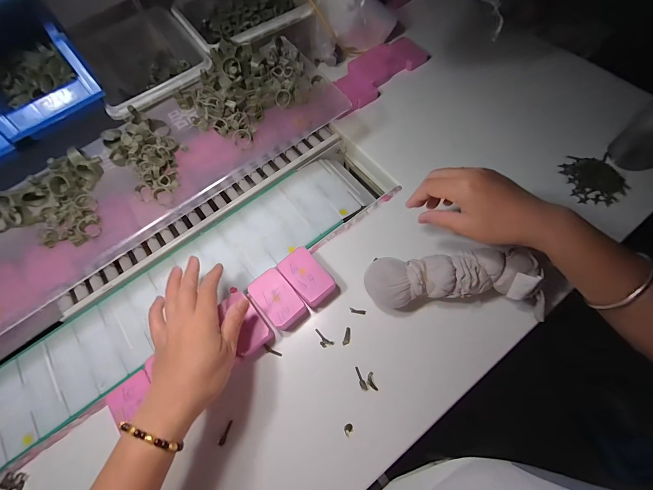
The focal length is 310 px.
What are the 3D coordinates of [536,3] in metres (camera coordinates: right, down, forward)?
(0.410, -0.472, 0.600)

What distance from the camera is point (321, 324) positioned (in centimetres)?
40.0

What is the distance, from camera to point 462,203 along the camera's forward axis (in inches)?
12.29

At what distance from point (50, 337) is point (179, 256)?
191mm

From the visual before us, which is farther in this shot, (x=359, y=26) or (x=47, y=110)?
(x=359, y=26)

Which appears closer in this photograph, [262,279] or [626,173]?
[262,279]

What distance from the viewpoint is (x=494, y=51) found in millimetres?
610

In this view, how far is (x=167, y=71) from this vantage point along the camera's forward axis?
548 millimetres

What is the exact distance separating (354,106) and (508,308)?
0.400 meters

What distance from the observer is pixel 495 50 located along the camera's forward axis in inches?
23.98

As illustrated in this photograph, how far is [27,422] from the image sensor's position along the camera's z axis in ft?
1.210

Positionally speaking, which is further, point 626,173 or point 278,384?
point 626,173

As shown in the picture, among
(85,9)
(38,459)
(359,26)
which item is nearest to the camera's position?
(38,459)

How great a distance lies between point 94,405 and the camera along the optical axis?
381 mm

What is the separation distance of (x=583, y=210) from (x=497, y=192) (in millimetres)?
252

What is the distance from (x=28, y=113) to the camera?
0.376 metres

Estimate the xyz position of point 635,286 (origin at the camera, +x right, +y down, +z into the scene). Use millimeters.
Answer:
(282, 38, 280)

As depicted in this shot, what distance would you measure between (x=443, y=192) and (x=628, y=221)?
0.312 m

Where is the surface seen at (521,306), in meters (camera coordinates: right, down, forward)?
(0.247, 0.077, 0.390)

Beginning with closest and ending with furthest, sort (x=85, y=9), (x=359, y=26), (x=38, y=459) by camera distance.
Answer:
(x=38, y=459) < (x=85, y=9) < (x=359, y=26)

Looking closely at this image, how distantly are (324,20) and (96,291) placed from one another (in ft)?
1.759

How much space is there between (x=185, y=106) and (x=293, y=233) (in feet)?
0.744

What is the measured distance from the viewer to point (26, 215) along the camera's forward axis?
36.7 cm
